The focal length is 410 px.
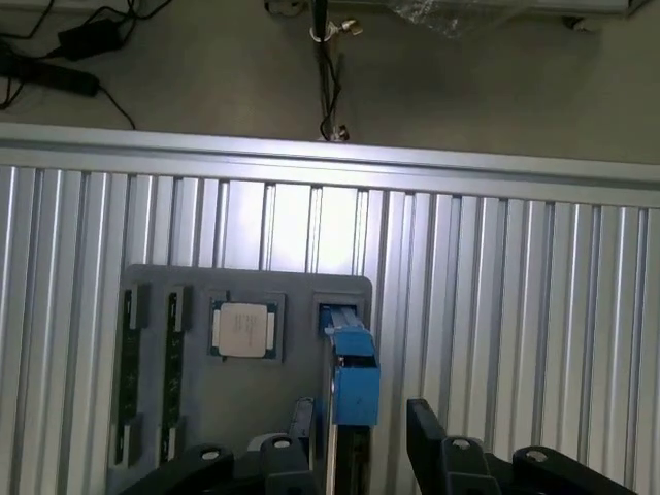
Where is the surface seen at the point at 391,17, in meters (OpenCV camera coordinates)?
(0.188, -0.711, 1.215)

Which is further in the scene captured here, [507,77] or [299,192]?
[507,77]

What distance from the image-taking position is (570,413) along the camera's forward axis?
33.8 centimetres

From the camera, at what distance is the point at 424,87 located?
1.206 meters

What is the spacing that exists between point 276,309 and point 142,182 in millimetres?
160

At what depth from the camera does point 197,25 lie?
120.3 cm

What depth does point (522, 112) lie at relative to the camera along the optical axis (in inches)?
47.55

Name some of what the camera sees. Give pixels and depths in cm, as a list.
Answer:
- floor (206, 77): 119.7 cm
- disk (351, 381): 18.0 cm

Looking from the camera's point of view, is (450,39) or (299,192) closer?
(299,192)

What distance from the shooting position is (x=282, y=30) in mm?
1207

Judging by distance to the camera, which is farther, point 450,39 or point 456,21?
point 450,39

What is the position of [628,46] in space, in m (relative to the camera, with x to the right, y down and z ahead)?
(0.914, -0.628, 1.227)

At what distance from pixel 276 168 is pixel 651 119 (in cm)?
138.2

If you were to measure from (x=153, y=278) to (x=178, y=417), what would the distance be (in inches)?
4.48

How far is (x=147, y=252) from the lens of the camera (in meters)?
0.343

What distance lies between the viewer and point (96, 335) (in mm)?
341

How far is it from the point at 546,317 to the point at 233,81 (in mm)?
1125

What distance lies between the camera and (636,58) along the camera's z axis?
1226 mm
